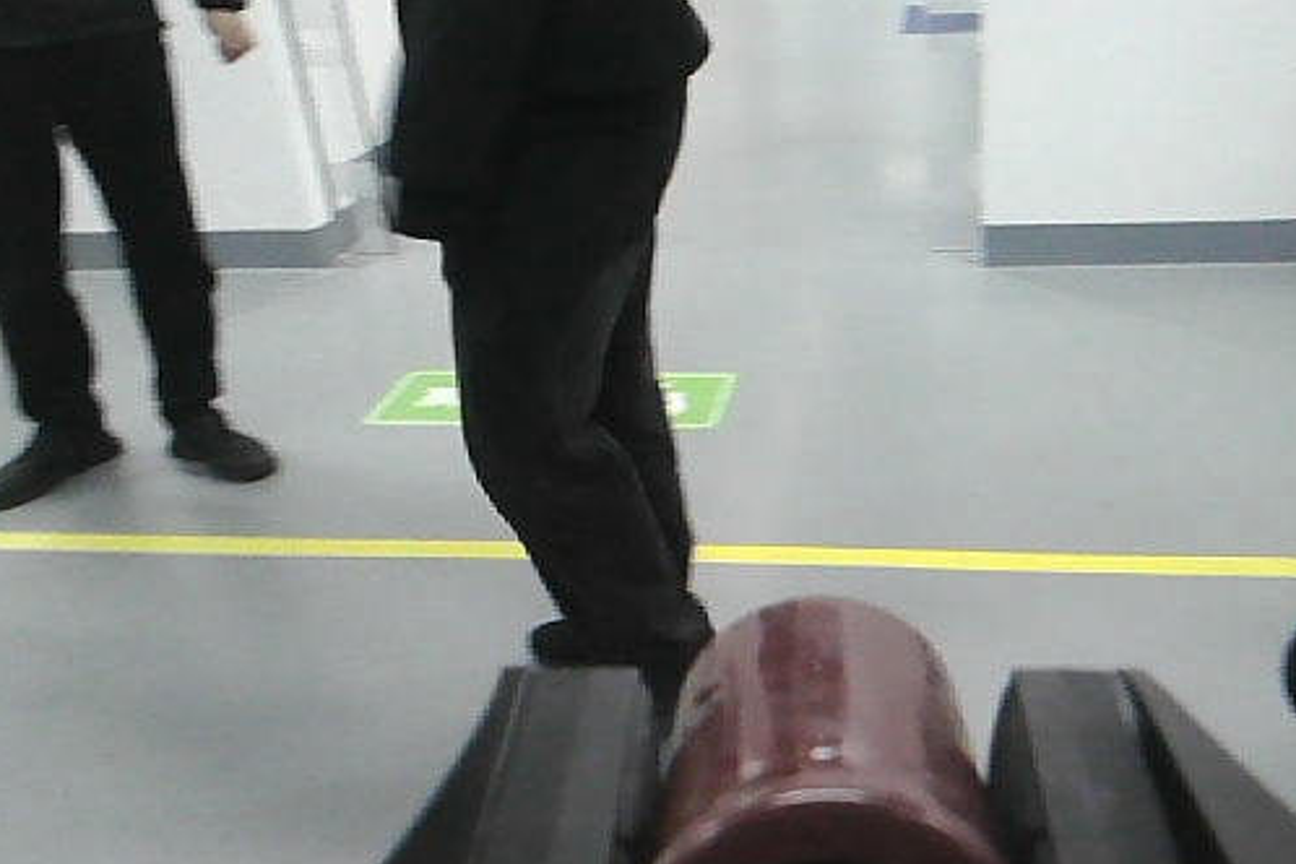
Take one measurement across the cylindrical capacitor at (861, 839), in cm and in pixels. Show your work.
True size: about 2.4 cm
Edges: (659, 839), (992, 839)
Apparent size = 992 - 659 = 333 px
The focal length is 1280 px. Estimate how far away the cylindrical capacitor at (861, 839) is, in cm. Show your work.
Depth = focal length * true size / apparent size = 1280 * 2.4 / 333 = 9.2 cm
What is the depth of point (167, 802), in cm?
163.1
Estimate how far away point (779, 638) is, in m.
0.117
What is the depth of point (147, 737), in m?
1.762
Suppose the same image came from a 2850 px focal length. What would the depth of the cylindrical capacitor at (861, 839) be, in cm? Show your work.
Depth = focal length * true size / apparent size = 2850 * 2.4 / 333 = 20.5 cm
